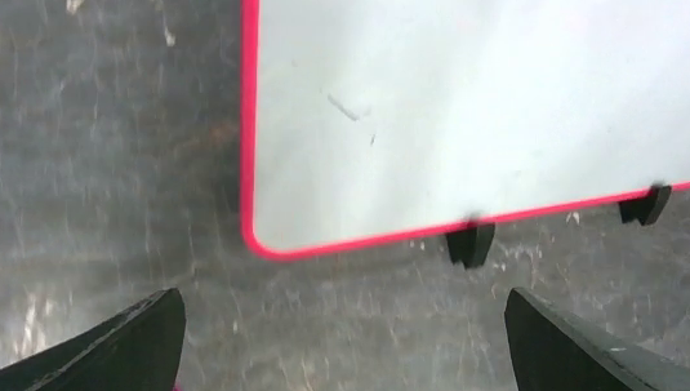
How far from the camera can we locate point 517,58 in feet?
0.859

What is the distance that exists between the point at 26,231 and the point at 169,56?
0.375 ft

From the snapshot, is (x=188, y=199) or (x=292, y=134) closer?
(x=292, y=134)

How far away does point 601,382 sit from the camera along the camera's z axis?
3.63 inches

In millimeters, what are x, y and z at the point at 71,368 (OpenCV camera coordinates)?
(-46, 29, 92)

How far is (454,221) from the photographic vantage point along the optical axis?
32.1cm

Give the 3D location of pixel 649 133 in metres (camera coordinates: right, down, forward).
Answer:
(0.185, -0.037, 0.338)

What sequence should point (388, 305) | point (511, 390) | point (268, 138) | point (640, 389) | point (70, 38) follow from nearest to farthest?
point (640, 389) → point (268, 138) → point (70, 38) → point (388, 305) → point (511, 390)

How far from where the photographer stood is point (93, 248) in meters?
0.274

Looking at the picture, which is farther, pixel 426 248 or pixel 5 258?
pixel 426 248

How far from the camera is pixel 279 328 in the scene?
301 mm

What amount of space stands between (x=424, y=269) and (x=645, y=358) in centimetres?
23.9

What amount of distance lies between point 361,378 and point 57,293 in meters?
0.165

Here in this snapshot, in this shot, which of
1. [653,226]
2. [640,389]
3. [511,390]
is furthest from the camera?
[653,226]

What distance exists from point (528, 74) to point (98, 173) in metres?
0.216

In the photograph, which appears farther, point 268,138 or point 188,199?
point 188,199

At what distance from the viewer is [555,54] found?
269mm

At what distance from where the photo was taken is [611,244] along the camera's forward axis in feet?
1.302

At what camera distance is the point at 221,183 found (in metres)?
0.302

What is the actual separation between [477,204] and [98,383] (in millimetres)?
254

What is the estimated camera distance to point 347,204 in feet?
0.918

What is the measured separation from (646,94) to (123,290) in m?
0.301

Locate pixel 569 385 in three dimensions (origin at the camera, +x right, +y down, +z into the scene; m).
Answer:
(0.044, 0.037, 0.106)
